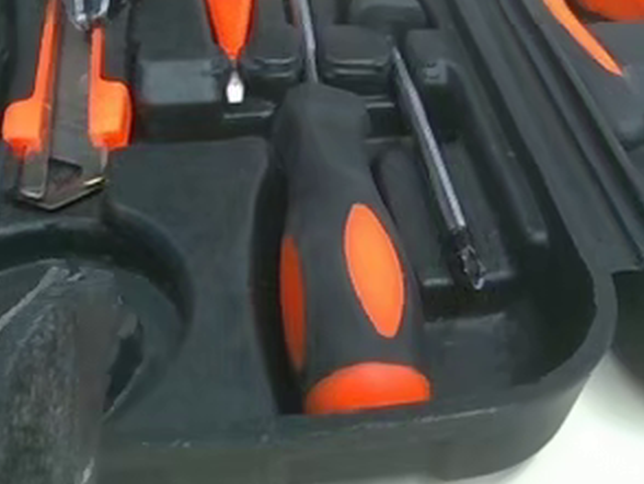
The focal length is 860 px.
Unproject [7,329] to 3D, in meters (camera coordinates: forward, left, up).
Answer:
(0.074, 0.026, -0.007)

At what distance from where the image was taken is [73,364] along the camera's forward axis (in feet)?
0.28

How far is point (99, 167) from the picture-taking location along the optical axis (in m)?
0.20

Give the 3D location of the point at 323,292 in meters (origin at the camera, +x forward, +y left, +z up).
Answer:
(0.161, 0.000, -0.009)

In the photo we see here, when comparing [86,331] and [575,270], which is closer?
[86,331]

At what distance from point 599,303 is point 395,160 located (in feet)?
0.21

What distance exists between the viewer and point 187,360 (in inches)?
6.06

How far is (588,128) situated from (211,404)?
10.9 centimetres

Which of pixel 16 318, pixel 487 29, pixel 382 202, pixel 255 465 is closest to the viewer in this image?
pixel 16 318

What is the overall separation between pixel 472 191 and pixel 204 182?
0.06 m

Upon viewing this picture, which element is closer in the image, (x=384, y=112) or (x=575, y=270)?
(x=575, y=270)

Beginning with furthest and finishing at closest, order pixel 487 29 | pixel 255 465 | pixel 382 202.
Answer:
pixel 487 29, pixel 382 202, pixel 255 465

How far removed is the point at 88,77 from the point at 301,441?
0.406 feet

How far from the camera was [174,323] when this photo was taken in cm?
16.9

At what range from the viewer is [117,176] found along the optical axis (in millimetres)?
188

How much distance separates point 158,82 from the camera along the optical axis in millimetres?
217

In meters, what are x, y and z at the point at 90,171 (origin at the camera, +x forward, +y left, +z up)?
(0.196, 0.052, 0.016)

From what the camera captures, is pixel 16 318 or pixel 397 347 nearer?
pixel 16 318

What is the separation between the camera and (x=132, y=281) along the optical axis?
0.591 feet

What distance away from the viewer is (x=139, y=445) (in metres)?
0.14

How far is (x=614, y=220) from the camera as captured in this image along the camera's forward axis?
0.581 feet

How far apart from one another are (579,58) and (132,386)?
13.8 centimetres

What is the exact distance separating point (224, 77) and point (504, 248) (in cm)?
8.6
